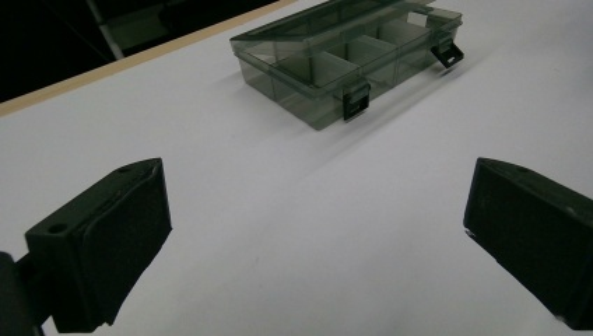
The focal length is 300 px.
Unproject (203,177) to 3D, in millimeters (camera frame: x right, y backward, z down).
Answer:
(-71, -233, 7)

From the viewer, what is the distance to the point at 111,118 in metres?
0.31

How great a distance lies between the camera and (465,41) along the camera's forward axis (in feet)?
1.14

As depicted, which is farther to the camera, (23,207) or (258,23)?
(258,23)

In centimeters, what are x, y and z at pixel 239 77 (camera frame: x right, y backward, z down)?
(-6.2, -34.2, -10.1)

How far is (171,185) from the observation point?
0.759 feet

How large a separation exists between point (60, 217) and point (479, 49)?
0.39 metres

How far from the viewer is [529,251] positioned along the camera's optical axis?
72mm

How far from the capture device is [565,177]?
0.20m

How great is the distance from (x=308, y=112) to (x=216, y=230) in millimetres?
120

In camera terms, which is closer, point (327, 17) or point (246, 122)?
point (246, 122)

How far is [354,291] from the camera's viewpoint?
6.29 inches

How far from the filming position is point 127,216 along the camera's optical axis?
0.235 feet

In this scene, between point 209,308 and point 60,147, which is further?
point 60,147

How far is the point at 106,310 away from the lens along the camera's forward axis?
6.4 centimetres

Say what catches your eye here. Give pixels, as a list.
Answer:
- box (347,59)

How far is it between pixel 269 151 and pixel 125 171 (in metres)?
0.17

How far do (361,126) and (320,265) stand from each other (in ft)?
0.43
